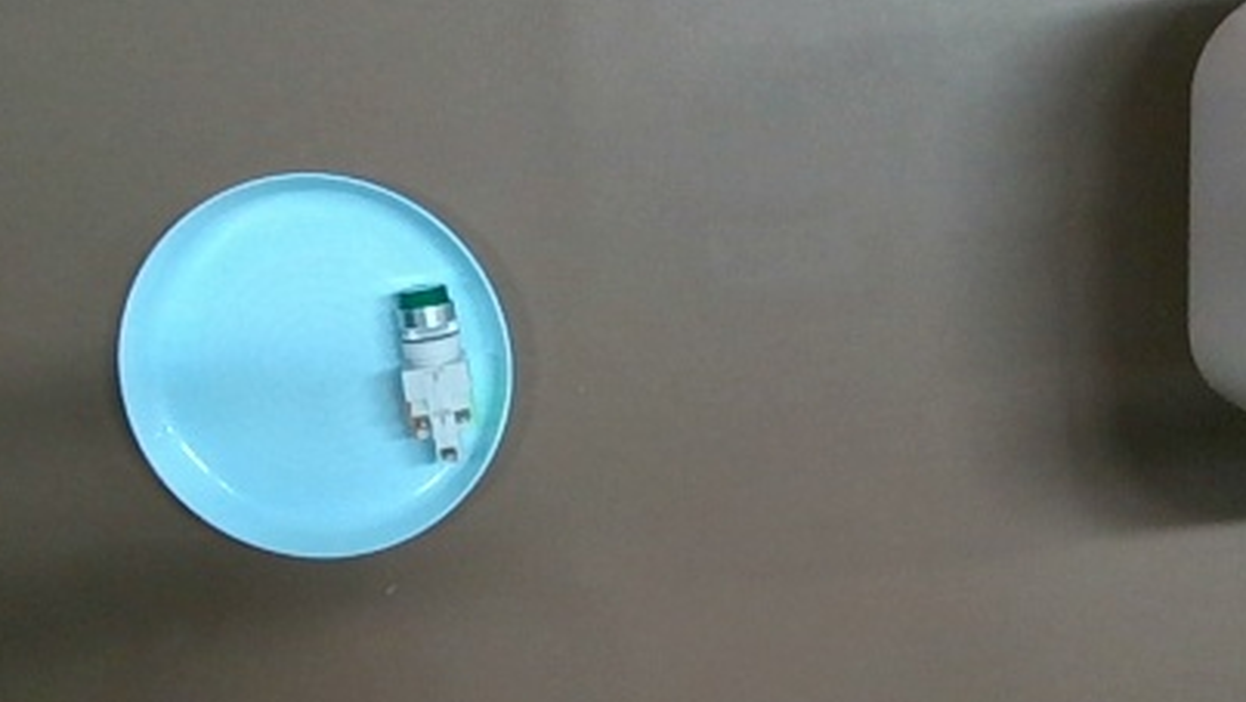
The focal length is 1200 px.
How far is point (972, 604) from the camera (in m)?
0.61
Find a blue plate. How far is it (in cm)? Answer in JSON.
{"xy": [258, 344], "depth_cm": 57.2}
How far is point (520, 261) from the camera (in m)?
0.57
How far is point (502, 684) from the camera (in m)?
0.62
